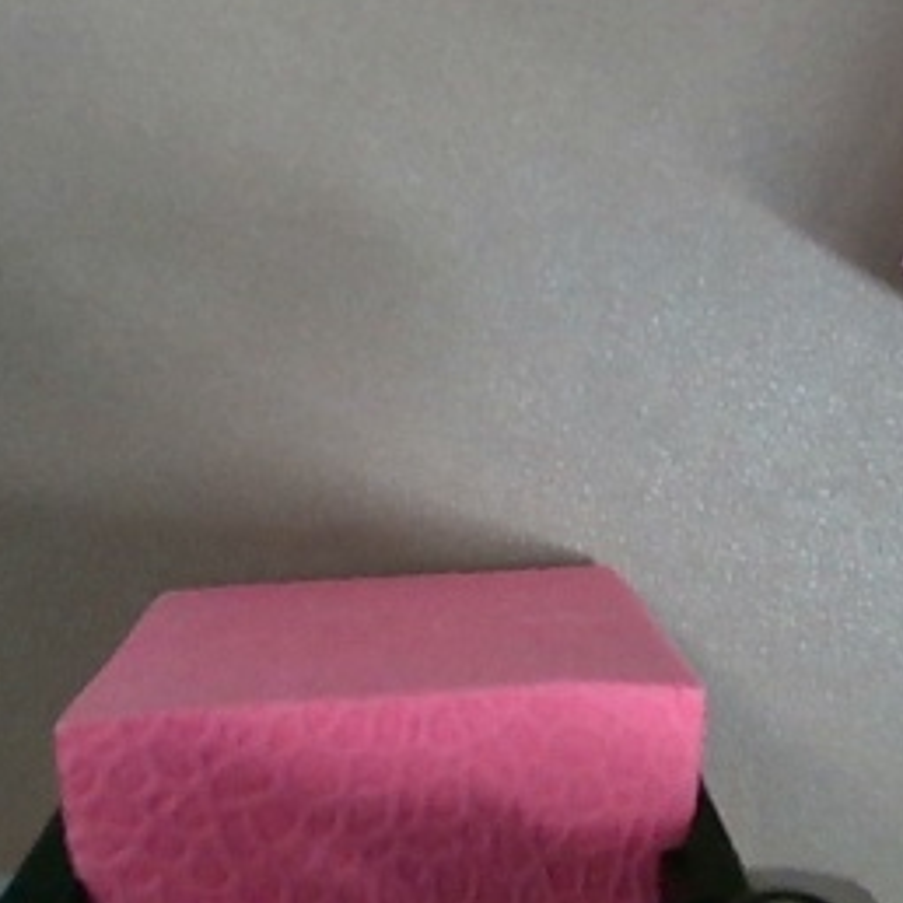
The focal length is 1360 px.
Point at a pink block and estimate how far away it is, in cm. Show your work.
Location: (376, 813)
Endpoints: (71, 848), (666, 848)
Apparent size = 666 - 71 = 595 px
Real size: about 5.6 cm
Depth = focal length * real size / apparent size = 1360 * 5.6 / 595 = 12.8 cm
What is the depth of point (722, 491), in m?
0.189
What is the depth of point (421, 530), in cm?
18.4
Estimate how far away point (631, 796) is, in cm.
12.7
